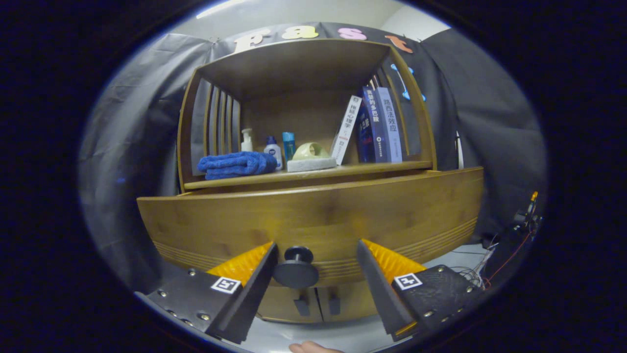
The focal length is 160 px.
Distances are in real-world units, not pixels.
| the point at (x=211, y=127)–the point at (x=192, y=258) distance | 41.0 cm |
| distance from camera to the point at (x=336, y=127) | 59.2 cm |
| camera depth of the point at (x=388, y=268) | 9.0 cm |
